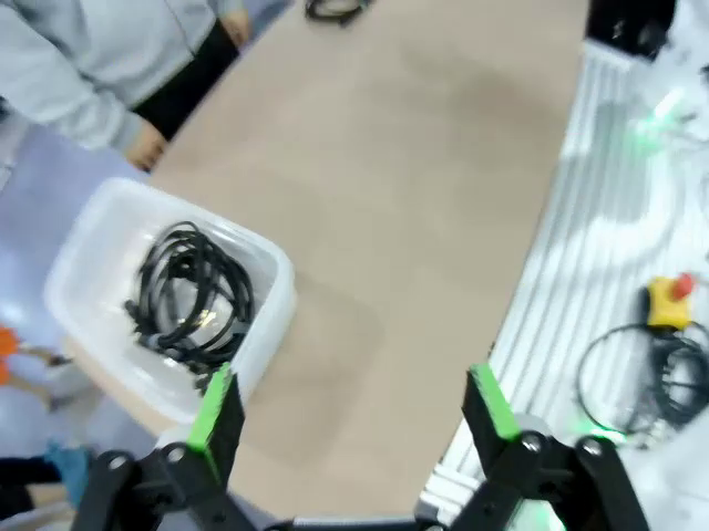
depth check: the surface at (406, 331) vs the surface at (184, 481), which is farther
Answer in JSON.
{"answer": "surface at (406, 331)"}

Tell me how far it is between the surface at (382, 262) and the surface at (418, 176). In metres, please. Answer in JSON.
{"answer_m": 0.134}

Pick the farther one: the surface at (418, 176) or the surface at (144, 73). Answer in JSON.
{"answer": "surface at (144, 73)"}

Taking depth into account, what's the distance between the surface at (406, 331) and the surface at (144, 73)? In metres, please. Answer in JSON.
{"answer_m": 0.663}

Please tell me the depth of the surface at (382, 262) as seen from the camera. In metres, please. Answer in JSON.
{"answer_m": 0.503}

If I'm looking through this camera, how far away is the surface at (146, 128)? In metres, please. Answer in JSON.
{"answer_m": 0.681}

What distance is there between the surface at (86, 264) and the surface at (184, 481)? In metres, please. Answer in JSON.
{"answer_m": 0.537}

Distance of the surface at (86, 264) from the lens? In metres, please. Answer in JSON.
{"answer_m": 0.492}

